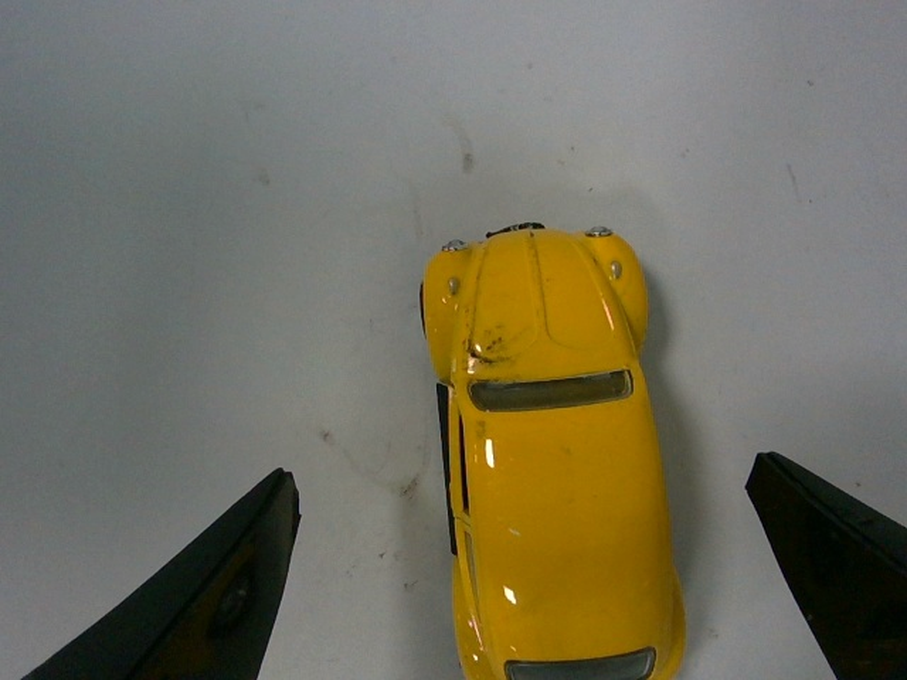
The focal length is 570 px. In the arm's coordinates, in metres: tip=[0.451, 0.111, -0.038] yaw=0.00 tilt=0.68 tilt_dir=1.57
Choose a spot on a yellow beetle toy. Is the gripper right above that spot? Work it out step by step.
Yellow beetle toy: at (560, 482)
Going straight down, the gripper lands at: (497, 472)
Gap right in the image ≈ 0.012 m
Gap up in the image ≈ -0.001 m
Image right, in the arm's axes = (cos(yaw), sin(yaw)) = (cos(0.00), sin(0.00)) = (1.000, 0.000)
Image up, in the arm's axes = (-sin(yaw), cos(yaw)) = (0.000, 1.000)
Move = gap right * image right + gap up * image up = 0.012 * (1.000, 0.000) + (-0.001) * (0.000, 1.000) = (0.012, -0.001) m
Target = tip + move = (0.451, 0.111) + (0.012, -0.001) = (0.463, 0.110) m
Distance to move = sqrt(0.012^2 + (-0.001)^2) = 0.012 m
Lined up (within 0.02 m)? 0.012 < 0.02, so yes
